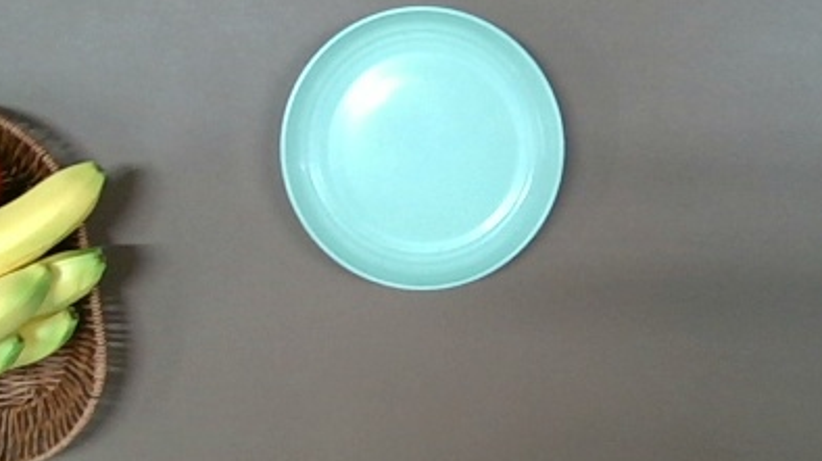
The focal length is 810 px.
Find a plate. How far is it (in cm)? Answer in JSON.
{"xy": [422, 132], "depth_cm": 58.5}
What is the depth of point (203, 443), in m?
0.633
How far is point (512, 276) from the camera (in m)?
0.605
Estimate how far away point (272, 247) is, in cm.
60.6
